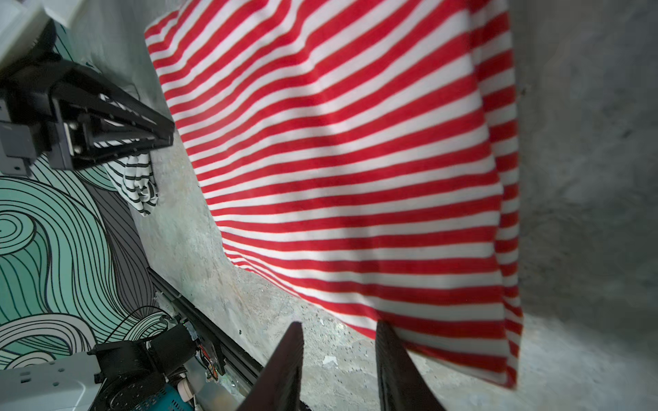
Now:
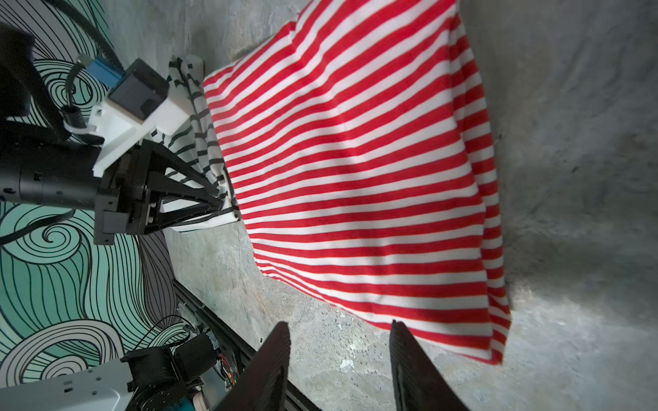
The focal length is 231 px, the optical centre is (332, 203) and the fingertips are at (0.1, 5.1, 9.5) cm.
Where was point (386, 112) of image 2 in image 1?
[374, 60]
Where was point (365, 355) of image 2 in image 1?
[349, 352]
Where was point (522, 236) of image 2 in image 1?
[543, 223]
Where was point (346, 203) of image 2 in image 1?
[323, 184]
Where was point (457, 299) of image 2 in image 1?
[462, 307]
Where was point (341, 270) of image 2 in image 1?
[320, 266]
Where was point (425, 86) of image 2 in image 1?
[426, 14]
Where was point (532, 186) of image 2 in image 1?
[563, 158]
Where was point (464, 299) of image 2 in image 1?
[471, 308]
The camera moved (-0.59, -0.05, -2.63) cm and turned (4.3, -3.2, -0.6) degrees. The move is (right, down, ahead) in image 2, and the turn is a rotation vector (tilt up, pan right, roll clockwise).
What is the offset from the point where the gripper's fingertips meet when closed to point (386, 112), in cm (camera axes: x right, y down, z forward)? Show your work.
In image 1: (374, 60)
Lens distortion: small
Without the rotation = (374, 60) rotated by (-4.3, 3.2, 0.6) degrees = (387, 82)
Shift in y = 82 - 112 = -30 px
Pixels from centre = 82 - 203 = -121 px
Depth = (focal length * move down - pixels from centre * move ahead) / shift = (231 * (-0.05) - (-121) * (-2.63)) / (-30) = (-11.55 - 318.23) / (-30) = -329.78 / (-30) = 11.0 cm
Right of the camera ~ 2.6 cm
Down from the camera ~ -4.1 cm
From the fingertips = (right, down, depth) - fingertips = (2.6, -4.1, 11.0) - (0.1, 5.1, 9.5) = (2.5, -9.2, 1.5) cm
If I closed now, would that point be between the fingertips? no
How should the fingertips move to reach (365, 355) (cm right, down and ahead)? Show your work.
In image 1: (349, 352)
Lens distortion: small
Without the rotation = (349, 352) rotated by (-4.3, 3.2, 0.6) degrees = (362, 379)
Shift in y = 379 - 355 = 24 px
Pixels from centre = 379 - 203 = 176 px
Depth = (focal length * move down - pixels from centre * move ahead) / shift = (231 * (-0.05) - 176 * (-2.63)) / 24 = (-11.55 - (-462.88)) / 24 = 451.33 / 24 = 18.8 cm
Right of the camera ~ 2.7 cm
Down from the camera ~ 11.5 cm
From the fingertips = (right, down, depth) - fingertips = (2.7, 11.5, 18.8) - (0.1, 5.1, 9.5) = (2.6, 6.4, 9.3) cm
If I closed now, would that point be between the fingertips? no
